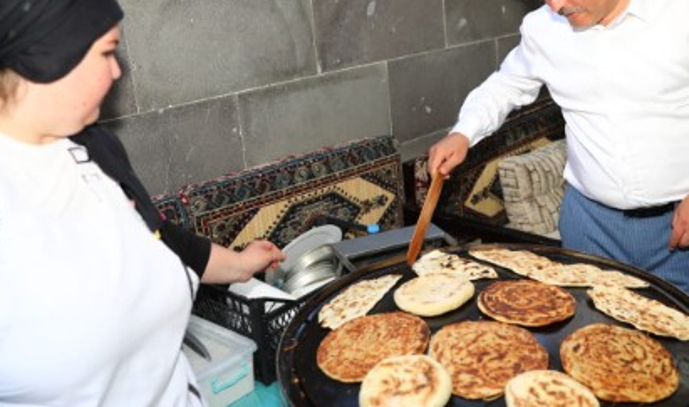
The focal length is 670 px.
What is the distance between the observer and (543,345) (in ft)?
5.04

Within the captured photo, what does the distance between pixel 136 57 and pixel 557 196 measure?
2421mm

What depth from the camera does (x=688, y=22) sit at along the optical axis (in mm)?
2097

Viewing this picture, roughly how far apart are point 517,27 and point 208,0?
2.09 meters

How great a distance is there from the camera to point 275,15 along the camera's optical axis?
276 cm

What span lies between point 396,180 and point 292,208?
2.01 feet

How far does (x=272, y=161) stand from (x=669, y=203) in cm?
159

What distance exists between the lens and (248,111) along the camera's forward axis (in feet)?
9.11

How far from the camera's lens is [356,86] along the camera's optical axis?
3136mm

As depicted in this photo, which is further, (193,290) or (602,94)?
(602,94)

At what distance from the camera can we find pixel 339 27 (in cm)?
299

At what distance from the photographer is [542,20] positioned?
242 centimetres

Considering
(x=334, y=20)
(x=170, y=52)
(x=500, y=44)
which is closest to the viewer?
(x=170, y=52)

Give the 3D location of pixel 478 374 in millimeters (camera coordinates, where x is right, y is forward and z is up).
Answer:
(289, 1428, -368)

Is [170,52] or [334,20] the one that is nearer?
[170,52]

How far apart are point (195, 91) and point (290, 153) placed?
1.77 ft

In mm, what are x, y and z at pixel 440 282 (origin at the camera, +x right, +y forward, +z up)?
(261, 1817, -215)

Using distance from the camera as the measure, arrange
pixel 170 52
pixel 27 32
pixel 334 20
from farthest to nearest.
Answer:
pixel 334 20
pixel 170 52
pixel 27 32

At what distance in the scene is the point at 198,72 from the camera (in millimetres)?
2593

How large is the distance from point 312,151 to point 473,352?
1.69 m

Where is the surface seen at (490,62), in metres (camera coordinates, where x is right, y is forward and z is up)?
(0.84, 3.83, 0.81)

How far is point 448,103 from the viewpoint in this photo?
12.0 ft
